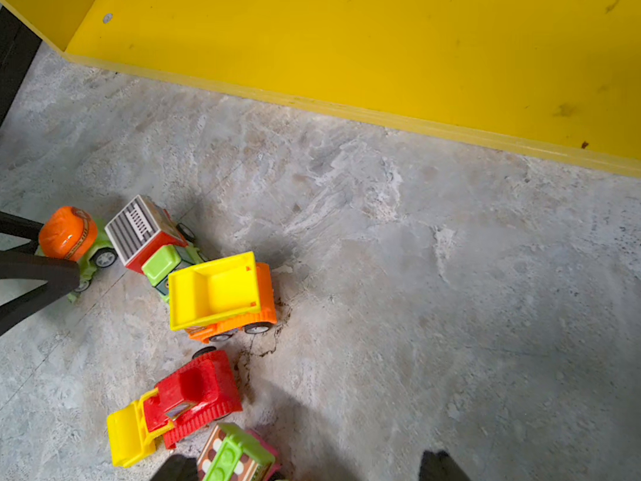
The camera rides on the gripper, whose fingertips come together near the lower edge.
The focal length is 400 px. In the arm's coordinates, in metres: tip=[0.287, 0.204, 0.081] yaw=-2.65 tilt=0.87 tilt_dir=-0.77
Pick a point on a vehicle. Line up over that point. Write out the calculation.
Vehicle: pixel (194, 397)
Spot straight below the gripper: (367, 444)
Gap right in the image ≈ -0.068 m
Gap up in the image ≈ 0.017 m
Image right, in the arm's axes = (cos(yaw), sin(yaw)) = (cos(-2.65), sin(-2.65)) = (-0.882, -0.472)
Image up, in the arm's axes = (-sin(yaw), cos(yaw)) = (0.472, -0.882)
Move = gap right × image right + gap up × image up = -0.068 × (-0.882, -0.472) + 0.017 × (0.472, -0.882) = (0.068, 0.017) m
Target = tip + move = (0.287, 0.204) + (0.068, 0.017) = (0.355, 0.221) m
Length of the move = √(0.068² + 0.017²) = 0.070 m
Lined up before moving (within 0.02 m)? 0.070 ≥ 0.02, so no
